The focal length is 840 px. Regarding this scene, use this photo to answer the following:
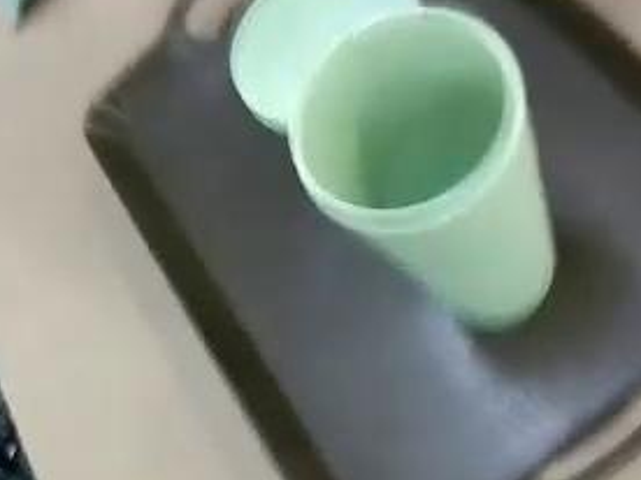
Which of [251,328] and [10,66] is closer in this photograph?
[251,328]

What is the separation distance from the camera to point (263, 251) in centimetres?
50.2

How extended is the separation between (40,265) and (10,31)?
0.799 ft

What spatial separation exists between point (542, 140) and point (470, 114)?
0.102m

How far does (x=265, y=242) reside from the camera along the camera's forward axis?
1.651 ft

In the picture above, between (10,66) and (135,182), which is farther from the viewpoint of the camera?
(10,66)

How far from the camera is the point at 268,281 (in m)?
0.494

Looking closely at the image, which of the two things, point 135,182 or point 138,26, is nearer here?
point 135,182

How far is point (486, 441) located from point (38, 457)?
297mm

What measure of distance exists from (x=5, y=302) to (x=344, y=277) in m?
0.266

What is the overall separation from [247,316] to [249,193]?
0.080m

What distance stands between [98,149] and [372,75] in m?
0.272

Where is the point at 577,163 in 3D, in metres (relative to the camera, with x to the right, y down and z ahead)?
(0.138, -0.044, 0.441)

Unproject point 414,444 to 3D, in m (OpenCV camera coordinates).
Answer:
(0.049, 0.105, 0.423)

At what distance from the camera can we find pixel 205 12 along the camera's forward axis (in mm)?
586

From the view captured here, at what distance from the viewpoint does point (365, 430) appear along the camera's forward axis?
0.437 metres

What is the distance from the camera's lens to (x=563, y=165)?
1.455ft

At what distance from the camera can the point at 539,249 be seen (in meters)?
0.375

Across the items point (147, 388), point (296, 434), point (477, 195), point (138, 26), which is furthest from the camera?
point (138, 26)

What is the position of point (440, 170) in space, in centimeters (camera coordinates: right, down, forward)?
(6.0, -3.6, 42.1)

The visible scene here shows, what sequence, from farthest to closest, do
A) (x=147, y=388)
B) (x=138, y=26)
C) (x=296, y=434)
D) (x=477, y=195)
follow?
(x=138, y=26) → (x=147, y=388) → (x=296, y=434) → (x=477, y=195)

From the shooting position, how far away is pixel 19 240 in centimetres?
59.7

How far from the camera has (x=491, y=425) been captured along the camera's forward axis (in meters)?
0.411
